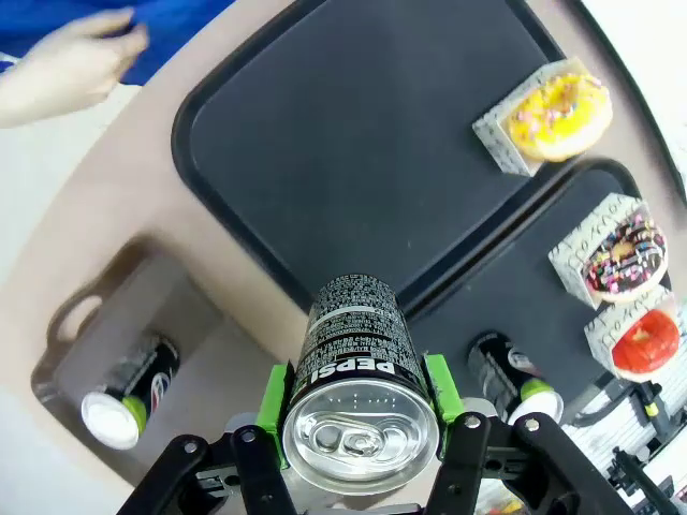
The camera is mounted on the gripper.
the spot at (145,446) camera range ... 0.388 metres
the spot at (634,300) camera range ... 0.349 metres
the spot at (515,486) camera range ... 0.091 metres
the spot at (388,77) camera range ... 0.296 metres
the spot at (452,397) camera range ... 0.113 metres
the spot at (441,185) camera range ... 0.324 metres
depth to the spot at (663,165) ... 0.332 metres
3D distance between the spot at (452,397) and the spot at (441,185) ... 0.243 metres
